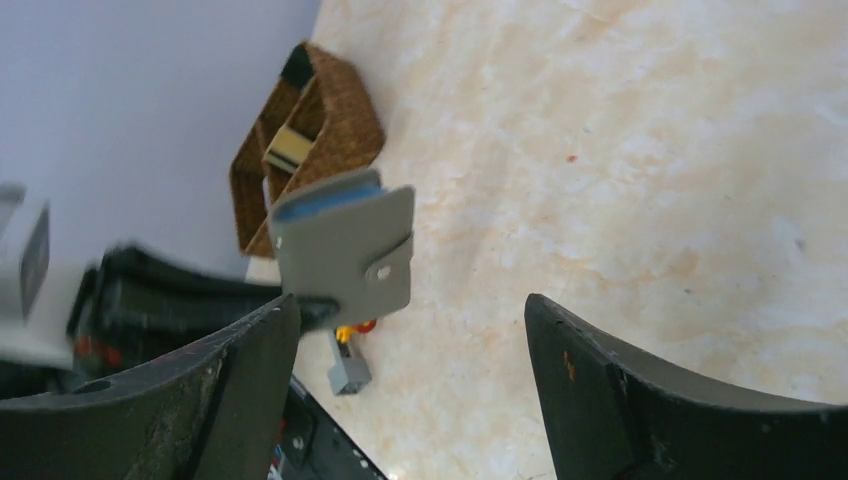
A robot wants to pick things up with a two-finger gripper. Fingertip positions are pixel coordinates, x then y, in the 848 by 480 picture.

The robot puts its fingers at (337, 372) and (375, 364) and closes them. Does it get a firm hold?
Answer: Yes

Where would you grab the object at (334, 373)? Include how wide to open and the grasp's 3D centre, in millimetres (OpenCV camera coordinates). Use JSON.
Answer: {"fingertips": [[349, 347], [365, 406]], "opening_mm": 71, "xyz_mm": [-75, 147, 480]}

